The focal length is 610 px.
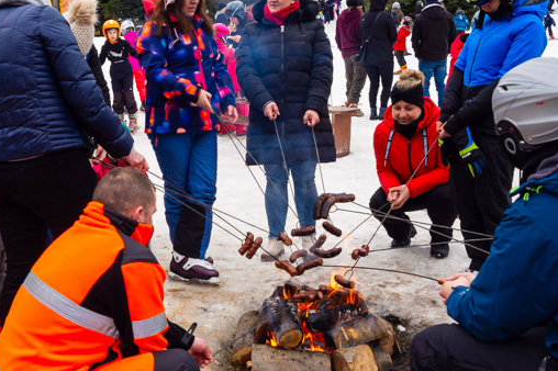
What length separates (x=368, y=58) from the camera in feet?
33.5

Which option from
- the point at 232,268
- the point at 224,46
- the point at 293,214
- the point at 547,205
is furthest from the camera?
the point at 224,46

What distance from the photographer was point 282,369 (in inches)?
127

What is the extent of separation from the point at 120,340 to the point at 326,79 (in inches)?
114

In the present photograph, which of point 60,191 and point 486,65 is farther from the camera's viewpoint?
point 486,65

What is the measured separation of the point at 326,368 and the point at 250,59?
242cm

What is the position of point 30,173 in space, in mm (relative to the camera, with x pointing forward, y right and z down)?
(2785, -1173, -52)

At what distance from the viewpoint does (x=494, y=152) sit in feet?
13.6

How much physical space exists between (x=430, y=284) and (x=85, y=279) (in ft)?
9.58

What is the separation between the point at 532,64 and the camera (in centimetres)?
230

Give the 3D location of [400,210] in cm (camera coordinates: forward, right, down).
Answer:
(504, 96, 19)

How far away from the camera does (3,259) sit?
3.46 metres

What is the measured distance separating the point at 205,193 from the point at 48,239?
1383 millimetres

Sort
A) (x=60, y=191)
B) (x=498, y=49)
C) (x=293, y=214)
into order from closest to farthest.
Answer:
(x=60, y=191) → (x=498, y=49) → (x=293, y=214)

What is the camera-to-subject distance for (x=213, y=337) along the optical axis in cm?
376

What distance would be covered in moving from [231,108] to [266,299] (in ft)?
4.67

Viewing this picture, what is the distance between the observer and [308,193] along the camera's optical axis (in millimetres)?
4827

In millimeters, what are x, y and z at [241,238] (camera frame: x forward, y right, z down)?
(5293, -333, 456)

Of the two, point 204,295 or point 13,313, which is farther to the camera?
point 204,295

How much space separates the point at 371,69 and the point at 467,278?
8007mm

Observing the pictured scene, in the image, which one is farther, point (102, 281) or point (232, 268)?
point (232, 268)

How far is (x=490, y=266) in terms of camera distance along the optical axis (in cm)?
215

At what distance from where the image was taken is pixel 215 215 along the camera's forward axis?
19.0 ft
